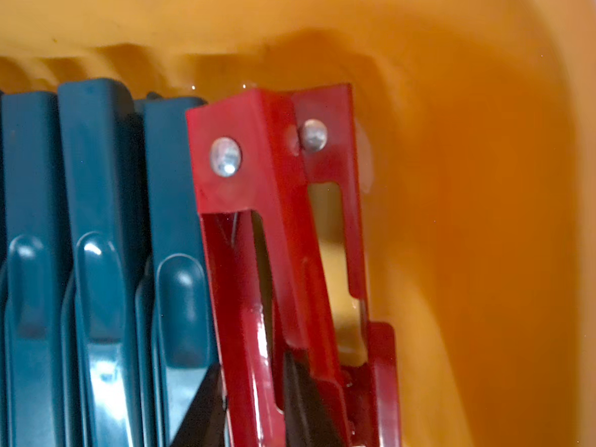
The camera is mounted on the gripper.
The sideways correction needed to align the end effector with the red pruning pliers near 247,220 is 6 millimeters to the left.
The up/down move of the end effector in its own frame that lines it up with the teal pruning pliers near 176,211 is 32 millimeters up.
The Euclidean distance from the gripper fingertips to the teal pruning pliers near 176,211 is 55 millimeters.
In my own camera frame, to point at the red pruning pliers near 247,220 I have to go up.
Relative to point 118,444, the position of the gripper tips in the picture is higher.
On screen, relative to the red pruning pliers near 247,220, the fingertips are lower.
